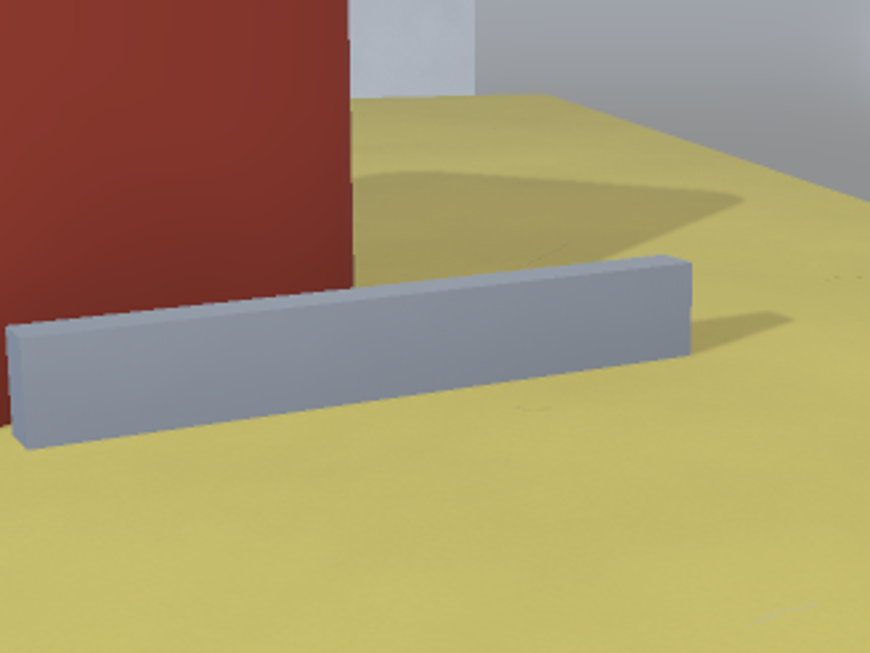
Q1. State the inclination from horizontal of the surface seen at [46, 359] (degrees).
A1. 90

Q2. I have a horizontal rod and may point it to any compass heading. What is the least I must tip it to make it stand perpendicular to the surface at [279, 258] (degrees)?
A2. 0

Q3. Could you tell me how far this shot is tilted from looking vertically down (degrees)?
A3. 77

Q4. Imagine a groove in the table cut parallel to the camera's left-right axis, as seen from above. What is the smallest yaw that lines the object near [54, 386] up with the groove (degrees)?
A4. 27

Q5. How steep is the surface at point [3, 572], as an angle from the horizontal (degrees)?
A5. 0

